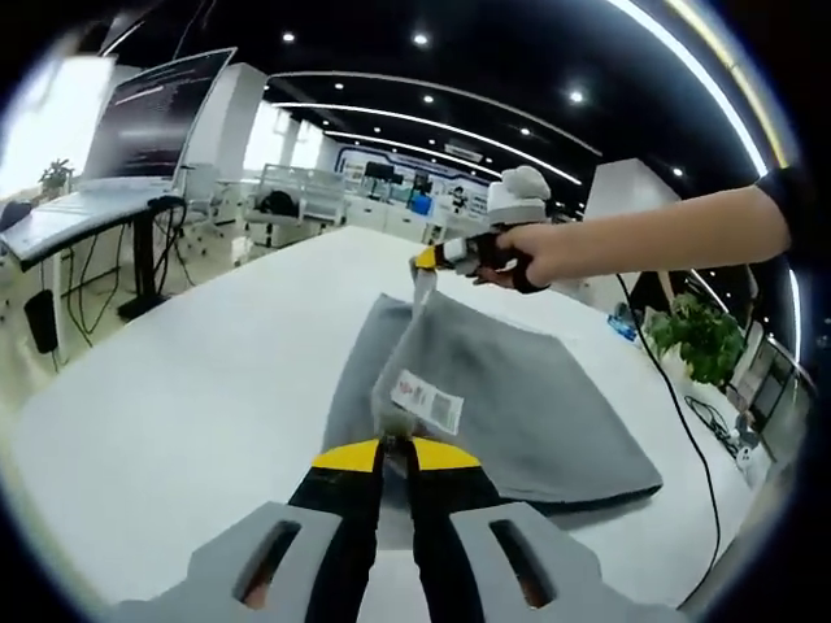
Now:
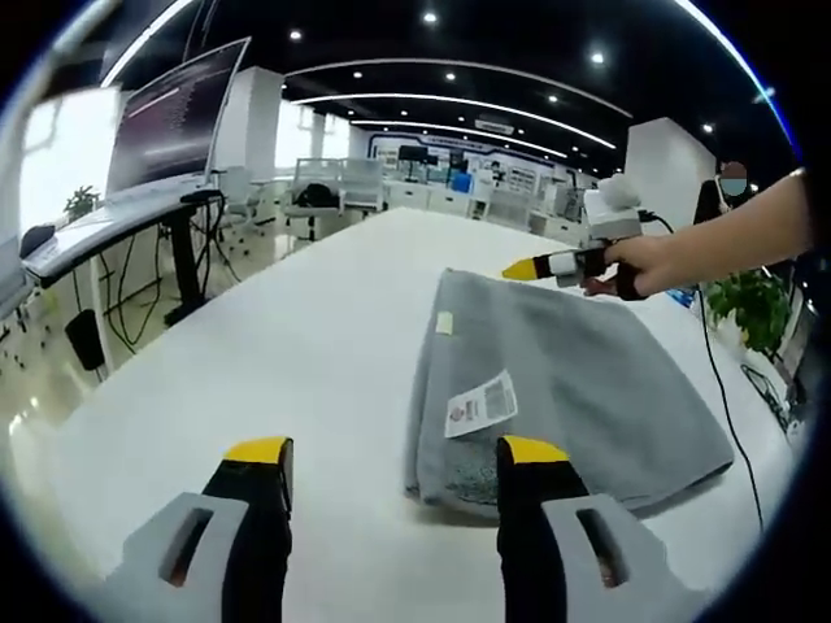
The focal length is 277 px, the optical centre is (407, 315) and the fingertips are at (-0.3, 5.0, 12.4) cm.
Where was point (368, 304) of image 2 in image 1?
[305, 321]
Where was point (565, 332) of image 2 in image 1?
[487, 354]
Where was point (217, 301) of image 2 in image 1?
[172, 304]
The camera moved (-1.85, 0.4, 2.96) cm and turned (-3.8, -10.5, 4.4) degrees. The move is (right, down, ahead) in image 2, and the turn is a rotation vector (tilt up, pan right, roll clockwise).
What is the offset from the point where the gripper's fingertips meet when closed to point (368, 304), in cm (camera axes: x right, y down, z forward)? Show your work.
Match in image 1: (305, 321)
Lens distortion: small
Without the rotation = (305, 321) rotated by (3.8, 10.5, -4.4) degrees = (360, 308)
Shift in x = 360 - 368 = -8 px, too small to triangulate
Estimated depth ≈ 29.4 cm
Right of the camera = (x - centre x) * depth / focal length = (368 - 407) * 29.4 / 277 = -4.1 cm
Down from the camera = (y - centre y) * depth / focal length = (304 - 315) * 29.4 / 277 = -1.2 cm
From the fingertips = (right, down, depth) - fingertips = (-4.1, -1.2, 29.4) - (-0.3, 5.0, 12.4) = (-3.8, -6.2, 17.0) cm
Would the fingertips close on that exact spot? no
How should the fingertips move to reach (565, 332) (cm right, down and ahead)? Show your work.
Match in image 1: (487, 354)
Lens distortion: too large to triangulate
Estimated depth ≈ 29.5 cm
Right of the camera ≈ 19.2 cm
Down from the camera ≈ 2.1 cm
From the fingertips = (right, down, depth) - fingertips = (19.2, 2.1, 29.5) - (-0.3, 5.0, 12.4) = (19.5, -2.9, 17.1) cm
Would the fingertips close on that exact spot? no
